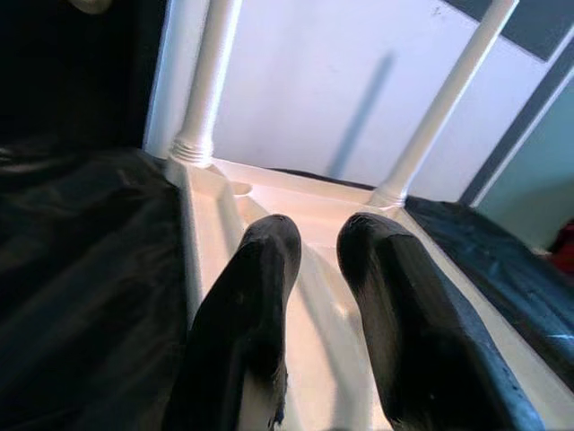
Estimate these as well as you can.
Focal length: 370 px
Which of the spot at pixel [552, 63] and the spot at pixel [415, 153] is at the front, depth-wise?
spot at pixel [415, 153]
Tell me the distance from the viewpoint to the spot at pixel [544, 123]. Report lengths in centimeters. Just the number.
90.1
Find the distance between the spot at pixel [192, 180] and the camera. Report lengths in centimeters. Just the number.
46.7
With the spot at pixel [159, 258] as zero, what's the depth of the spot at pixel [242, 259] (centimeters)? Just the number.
-28.6
